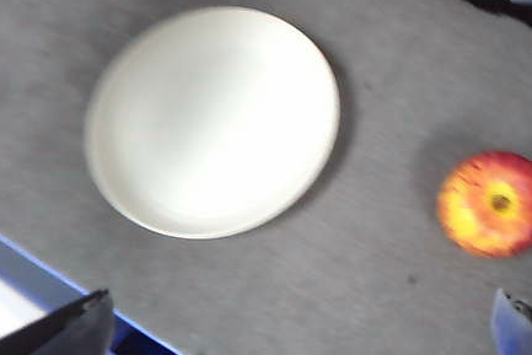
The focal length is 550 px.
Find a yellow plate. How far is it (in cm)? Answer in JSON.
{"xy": [214, 120], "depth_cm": 46.2}
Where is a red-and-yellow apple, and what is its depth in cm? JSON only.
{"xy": [496, 204], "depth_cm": 35.1}
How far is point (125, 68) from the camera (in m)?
0.472
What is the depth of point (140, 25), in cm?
50.3
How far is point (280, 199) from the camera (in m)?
0.421
